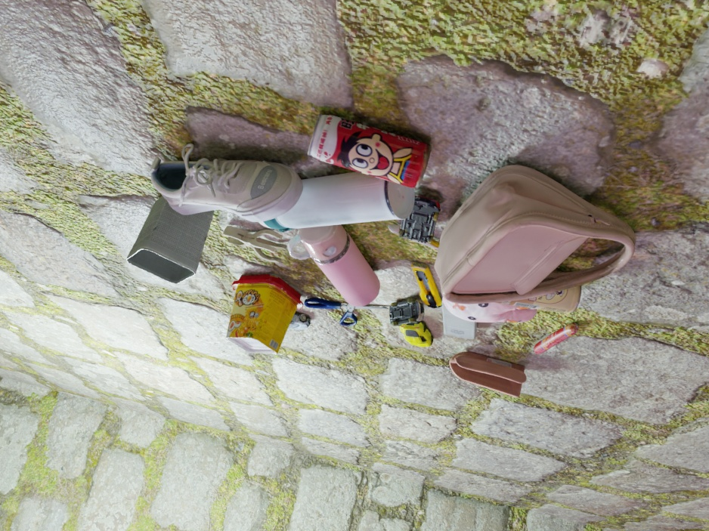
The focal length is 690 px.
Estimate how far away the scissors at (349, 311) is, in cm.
130.5
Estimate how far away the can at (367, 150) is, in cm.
79.1
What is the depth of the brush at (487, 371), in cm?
134.6
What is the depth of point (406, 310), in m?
1.188
